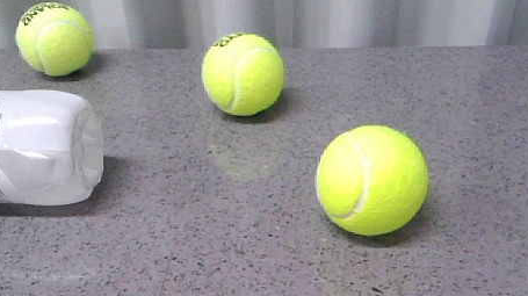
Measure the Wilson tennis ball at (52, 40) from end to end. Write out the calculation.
Physical size ≈ 6.6 cm
Edges: (29, 64), (79, 14)
Apparent size = √((79 - 29)² + (64 - 14)²) = 71 px
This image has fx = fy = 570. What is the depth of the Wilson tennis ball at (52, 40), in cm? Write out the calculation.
Depth = focal length · physical size / apparent size = 570 · 6.6 / 71 = 53.0 cm
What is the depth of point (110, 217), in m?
0.382
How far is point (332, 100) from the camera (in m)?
0.511
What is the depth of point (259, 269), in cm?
33.8
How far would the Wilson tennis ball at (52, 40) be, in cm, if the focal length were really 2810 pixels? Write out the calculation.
Depth = focal length · physical size / apparent size = 2810 · 6.6 / 71 = 261.2 cm
